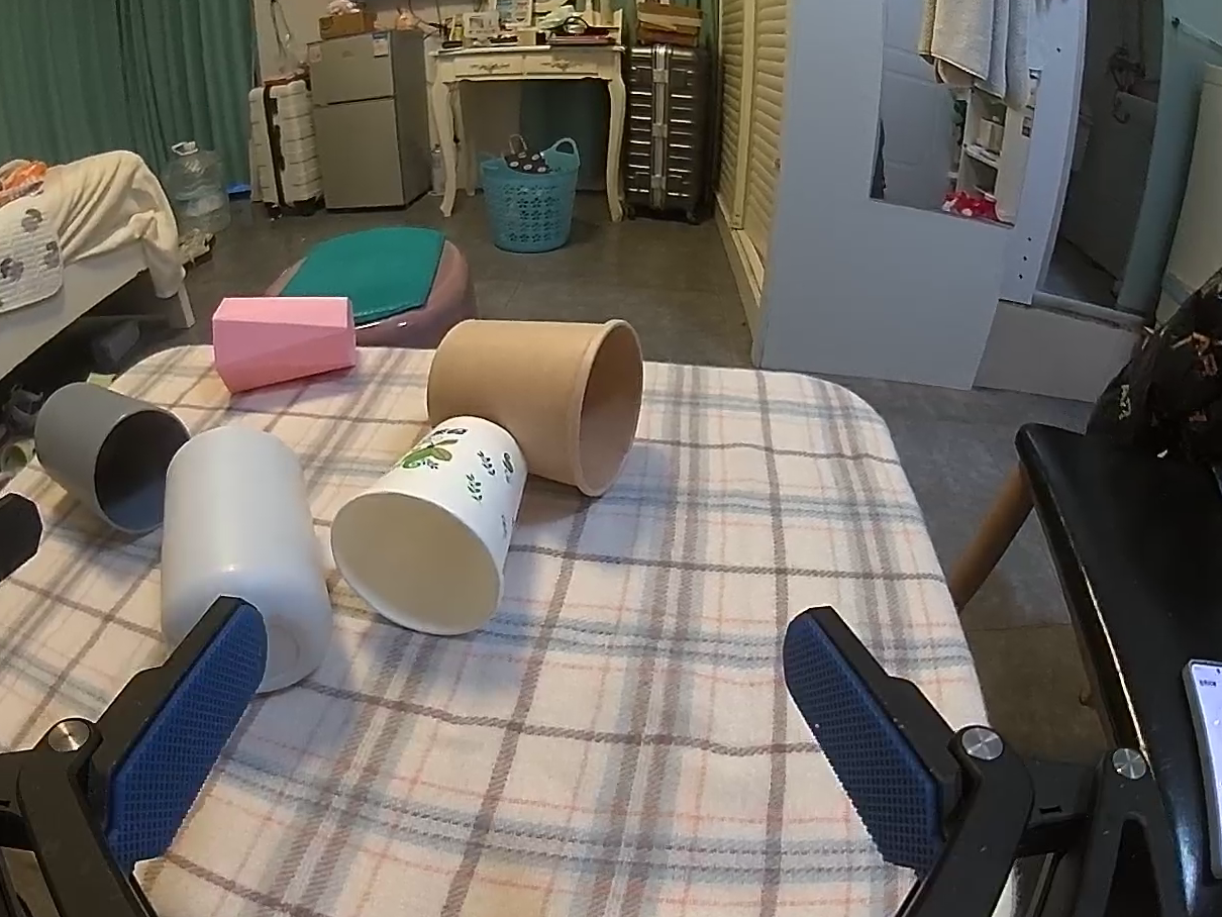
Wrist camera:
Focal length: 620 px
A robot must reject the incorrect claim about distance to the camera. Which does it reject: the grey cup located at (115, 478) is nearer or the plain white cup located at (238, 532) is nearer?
the grey cup is nearer
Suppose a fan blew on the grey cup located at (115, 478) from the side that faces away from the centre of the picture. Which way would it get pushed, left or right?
right
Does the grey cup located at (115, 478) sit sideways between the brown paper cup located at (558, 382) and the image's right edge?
no
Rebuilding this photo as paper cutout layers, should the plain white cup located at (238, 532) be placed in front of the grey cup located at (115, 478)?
yes
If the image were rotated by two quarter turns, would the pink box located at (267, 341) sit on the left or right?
right
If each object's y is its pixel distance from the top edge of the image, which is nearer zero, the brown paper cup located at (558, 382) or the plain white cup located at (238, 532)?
the brown paper cup
